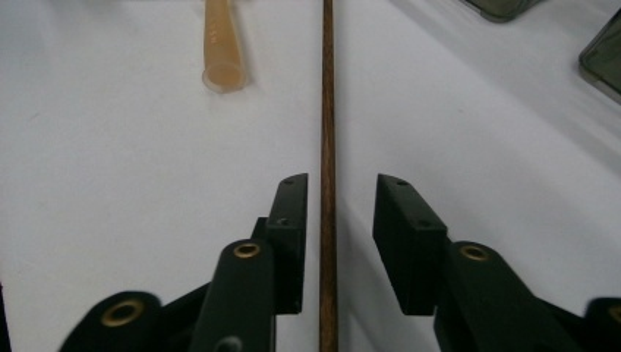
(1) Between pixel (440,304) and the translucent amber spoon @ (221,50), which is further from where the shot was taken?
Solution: the translucent amber spoon @ (221,50)
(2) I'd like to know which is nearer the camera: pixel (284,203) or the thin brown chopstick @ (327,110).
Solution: pixel (284,203)
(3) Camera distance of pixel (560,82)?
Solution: 14.8 cm
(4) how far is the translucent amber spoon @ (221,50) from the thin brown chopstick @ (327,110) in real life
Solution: 6.0 cm
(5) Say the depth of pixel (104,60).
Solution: 18.8 cm
